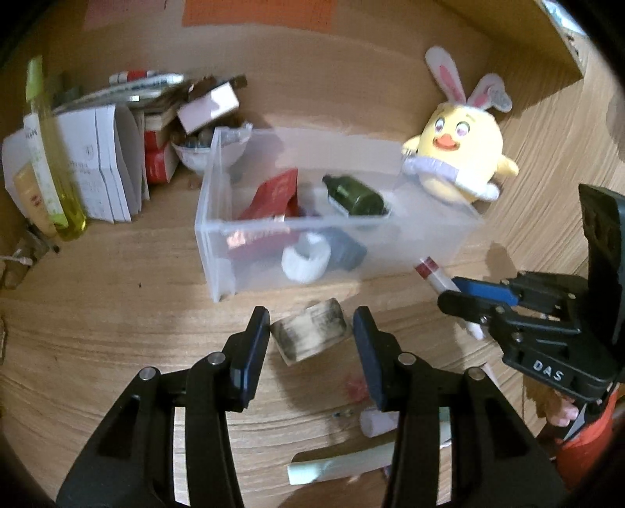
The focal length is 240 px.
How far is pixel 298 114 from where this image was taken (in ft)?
1.084

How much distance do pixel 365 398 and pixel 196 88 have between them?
13.21 inches

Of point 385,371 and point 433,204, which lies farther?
point 433,204

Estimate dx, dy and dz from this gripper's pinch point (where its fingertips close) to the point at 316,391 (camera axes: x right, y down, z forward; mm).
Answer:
(3, 60, 15)

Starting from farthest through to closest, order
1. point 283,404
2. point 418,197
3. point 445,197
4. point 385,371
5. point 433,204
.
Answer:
point 418,197 → point 433,204 → point 445,197 → point 283,404 → point 385,371

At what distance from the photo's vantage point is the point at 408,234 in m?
0.182

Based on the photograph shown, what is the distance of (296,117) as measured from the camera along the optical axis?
33.4 centimetres

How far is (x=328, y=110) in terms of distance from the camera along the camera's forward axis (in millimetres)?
336

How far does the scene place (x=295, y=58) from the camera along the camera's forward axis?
0.261 meters

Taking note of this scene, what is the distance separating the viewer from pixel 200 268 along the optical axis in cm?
19.6

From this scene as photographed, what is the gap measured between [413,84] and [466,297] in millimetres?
375

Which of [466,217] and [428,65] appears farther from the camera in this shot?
[428,65]

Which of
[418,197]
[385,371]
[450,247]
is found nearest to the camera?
[385,371]

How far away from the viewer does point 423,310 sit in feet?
0.687

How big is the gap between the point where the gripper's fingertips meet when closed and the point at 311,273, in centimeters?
6.5

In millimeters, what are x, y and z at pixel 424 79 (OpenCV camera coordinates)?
(198, -307, 308)

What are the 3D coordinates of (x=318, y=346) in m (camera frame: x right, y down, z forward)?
(0.003, 0.047, 0.116)

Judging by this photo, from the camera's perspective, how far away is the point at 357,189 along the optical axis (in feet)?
0.786

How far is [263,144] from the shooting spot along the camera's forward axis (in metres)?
0.248

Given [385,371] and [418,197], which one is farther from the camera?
[418,197]

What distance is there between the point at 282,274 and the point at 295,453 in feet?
0.429

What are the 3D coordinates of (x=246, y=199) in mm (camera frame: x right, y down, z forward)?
(-78, -63, 270)

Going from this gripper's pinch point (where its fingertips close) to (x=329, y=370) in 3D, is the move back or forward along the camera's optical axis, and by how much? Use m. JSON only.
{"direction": "forward", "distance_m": 0.027}

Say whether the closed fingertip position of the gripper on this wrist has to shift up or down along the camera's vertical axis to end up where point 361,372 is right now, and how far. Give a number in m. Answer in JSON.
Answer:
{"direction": "down", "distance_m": 0.053}

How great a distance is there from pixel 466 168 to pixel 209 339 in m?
0.378

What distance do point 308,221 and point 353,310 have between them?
92 millimetres

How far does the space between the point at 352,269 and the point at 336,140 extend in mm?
162
